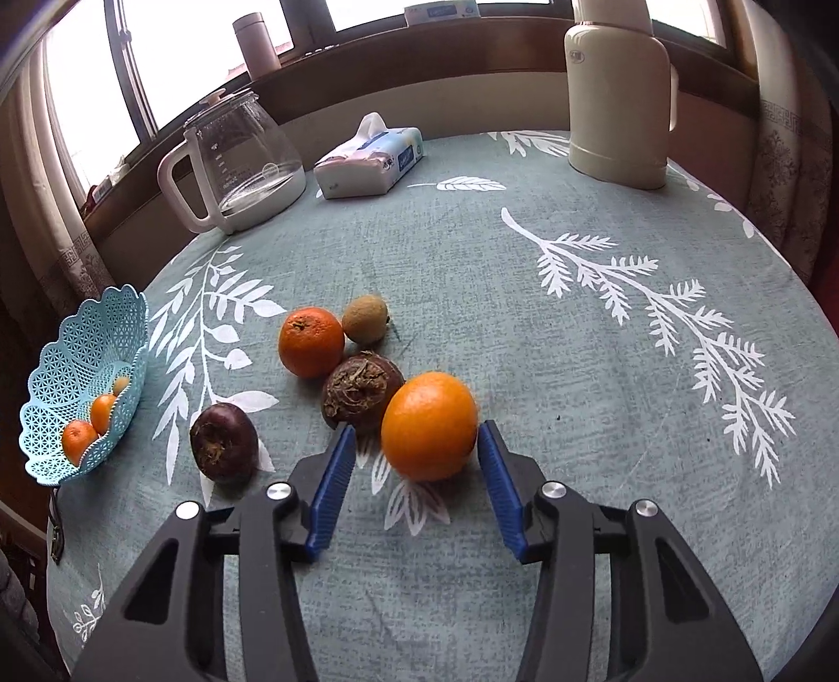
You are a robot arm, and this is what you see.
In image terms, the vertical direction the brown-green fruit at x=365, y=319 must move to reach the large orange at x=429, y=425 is down.
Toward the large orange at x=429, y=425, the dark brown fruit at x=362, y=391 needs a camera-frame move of 28 millimetres right, 7 millimetres down and 31 millimetres back.
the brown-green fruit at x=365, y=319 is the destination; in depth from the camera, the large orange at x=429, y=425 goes farther
